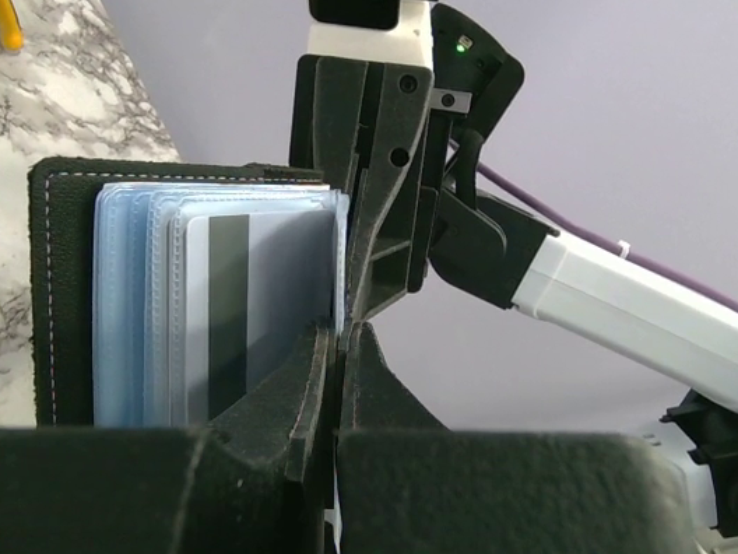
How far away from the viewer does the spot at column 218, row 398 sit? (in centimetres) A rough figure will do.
14 centimetres.
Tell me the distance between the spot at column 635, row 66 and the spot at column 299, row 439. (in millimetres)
616 millimetres.
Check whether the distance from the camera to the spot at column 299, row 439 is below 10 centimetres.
Yes.
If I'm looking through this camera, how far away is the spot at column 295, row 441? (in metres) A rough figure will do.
0.07 metres.
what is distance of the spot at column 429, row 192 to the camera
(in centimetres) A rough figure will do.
25 centimetres.
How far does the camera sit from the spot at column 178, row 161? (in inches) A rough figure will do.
24 inches.
